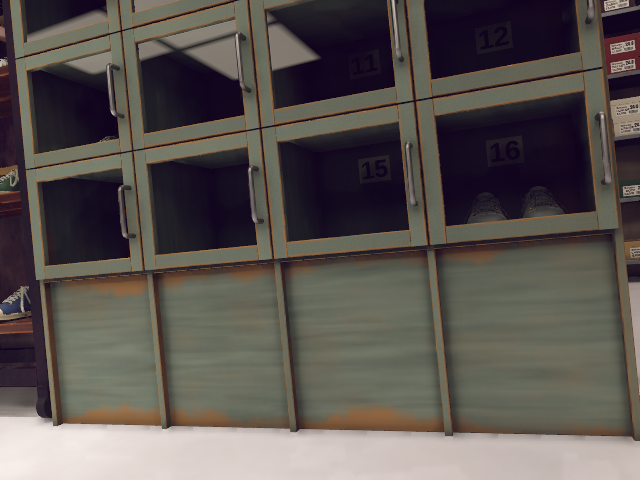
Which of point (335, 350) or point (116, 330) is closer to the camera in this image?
point (335, 350)

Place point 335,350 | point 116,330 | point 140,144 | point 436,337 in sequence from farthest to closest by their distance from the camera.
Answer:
point 116,330
point 140,144
point 335,350
point 436,337

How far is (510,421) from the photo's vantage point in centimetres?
107.0

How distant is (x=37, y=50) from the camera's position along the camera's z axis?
138.4cm

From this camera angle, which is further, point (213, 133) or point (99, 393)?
point (99, 393)

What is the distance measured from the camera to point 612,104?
320.3 centimetres

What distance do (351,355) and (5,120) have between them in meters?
5.353

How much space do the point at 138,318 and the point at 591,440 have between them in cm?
106.6

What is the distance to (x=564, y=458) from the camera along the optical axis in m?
0.938

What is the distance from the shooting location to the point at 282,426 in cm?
123.1

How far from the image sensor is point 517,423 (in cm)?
106.6

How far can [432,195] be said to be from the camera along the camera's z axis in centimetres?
106.9

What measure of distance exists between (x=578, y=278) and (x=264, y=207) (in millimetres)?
671

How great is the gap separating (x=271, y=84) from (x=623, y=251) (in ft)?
2.620

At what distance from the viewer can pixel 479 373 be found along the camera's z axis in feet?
3.566

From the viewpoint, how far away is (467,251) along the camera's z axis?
108.8 cm

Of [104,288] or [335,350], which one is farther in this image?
[104,288]

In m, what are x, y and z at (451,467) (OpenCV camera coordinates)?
(0.238, 0.412, 0.946)

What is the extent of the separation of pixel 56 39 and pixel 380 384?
119.5 cm

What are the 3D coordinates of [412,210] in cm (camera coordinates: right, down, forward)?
(19.2, -6.1, 108.2)

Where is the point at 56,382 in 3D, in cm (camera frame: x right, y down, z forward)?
(-72.2, 39.1, 143.2)

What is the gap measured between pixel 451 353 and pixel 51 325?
3.501 feet

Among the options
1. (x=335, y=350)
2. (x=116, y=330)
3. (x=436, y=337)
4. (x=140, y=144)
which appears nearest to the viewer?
(x=436, y=337)
